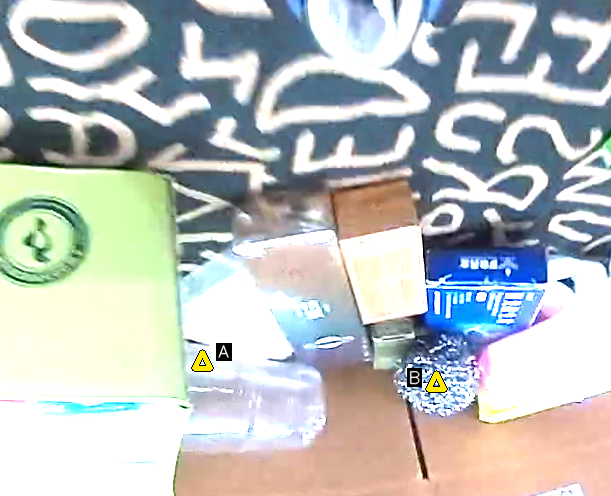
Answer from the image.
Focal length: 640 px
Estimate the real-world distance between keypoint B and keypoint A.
approx. 4.9 inches

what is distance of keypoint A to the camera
approx. 13.5 inches

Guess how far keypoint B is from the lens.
approx. 13.2 inches

